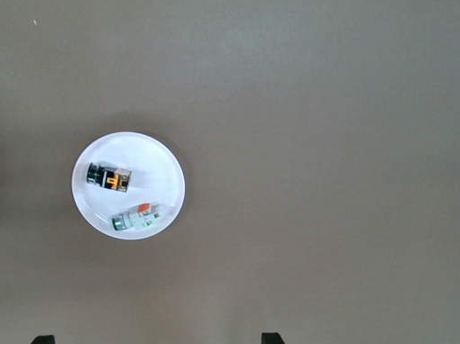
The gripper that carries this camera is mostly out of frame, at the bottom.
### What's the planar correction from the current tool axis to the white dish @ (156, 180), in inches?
The alignment correction needed for the white dish @ (156, 180) in the gripper's frame is 1.1 inches left and 2.6 inches up.

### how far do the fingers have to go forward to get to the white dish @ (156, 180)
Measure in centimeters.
The fingertips would come level with the white dish @ (156, 180) after a forward move of 42.8 centimeters.

